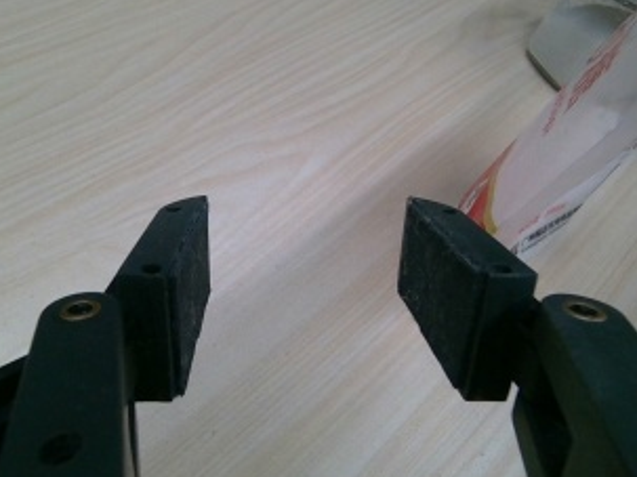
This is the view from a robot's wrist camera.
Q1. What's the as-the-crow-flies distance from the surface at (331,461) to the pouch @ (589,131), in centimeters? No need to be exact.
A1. 15

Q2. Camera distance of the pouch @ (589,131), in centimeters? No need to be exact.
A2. 14

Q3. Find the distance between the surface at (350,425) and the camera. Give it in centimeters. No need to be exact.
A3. 19

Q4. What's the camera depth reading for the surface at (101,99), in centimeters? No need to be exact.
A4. 26

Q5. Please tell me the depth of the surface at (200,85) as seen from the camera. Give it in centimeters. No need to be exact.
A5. 28

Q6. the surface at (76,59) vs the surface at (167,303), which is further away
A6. surface at (76,59)

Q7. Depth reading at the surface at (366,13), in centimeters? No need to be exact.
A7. 36

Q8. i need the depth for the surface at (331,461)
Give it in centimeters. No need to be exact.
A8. 18

